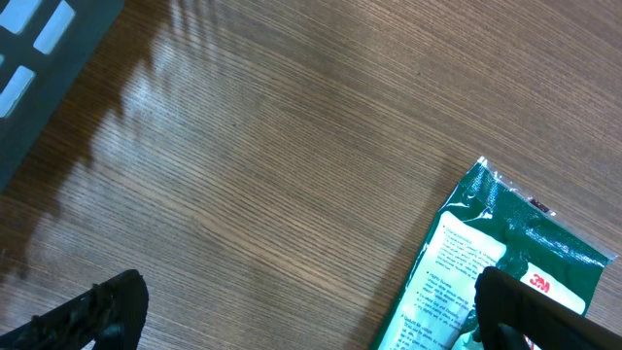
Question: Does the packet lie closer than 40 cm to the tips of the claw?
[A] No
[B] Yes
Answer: B

